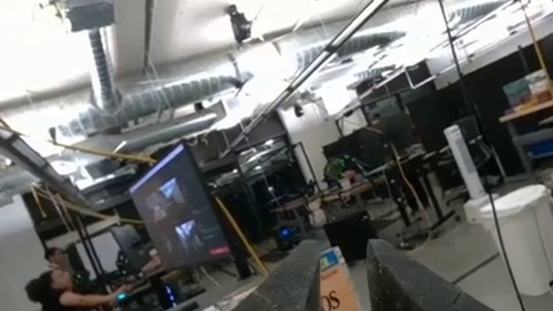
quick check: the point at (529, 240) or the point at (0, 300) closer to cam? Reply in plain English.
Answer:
That would be the point at (529, 240).
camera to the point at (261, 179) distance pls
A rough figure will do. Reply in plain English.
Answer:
Roughly 5.3m.
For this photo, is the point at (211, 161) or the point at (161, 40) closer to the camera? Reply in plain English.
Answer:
The point at (161, 40), I think.
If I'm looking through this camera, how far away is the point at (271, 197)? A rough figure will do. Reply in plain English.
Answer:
Roughly 5.3m from the viewpoint.
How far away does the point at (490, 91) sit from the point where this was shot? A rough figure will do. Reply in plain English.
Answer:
About 4.7m from the camera.
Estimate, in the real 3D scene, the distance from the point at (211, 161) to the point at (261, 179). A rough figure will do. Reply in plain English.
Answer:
That's roughly 0.7m.
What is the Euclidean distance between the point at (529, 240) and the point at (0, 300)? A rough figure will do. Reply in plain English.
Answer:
It comes to 5.6m.
